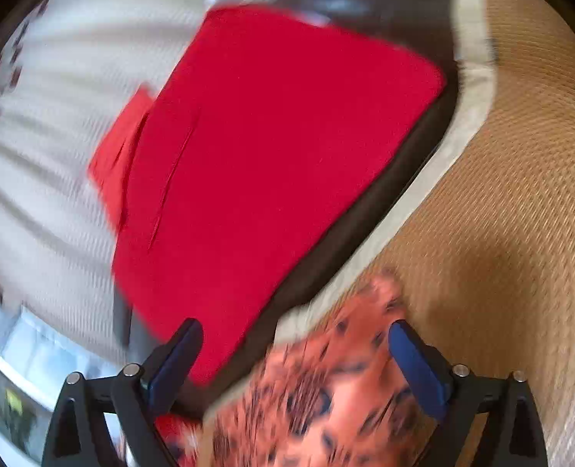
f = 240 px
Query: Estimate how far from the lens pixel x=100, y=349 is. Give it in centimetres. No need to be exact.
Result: Around 92cm
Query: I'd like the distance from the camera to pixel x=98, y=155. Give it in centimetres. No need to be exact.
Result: Around 52cm
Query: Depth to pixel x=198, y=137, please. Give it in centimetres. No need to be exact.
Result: Around 32cm
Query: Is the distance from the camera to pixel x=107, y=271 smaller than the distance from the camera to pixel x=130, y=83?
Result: No
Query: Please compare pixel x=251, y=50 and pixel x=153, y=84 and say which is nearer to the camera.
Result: Pixel x=251, y=50
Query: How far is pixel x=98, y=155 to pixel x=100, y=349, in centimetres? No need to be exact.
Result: Around 109cm
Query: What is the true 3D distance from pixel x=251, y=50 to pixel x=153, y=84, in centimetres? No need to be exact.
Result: Around 52cm
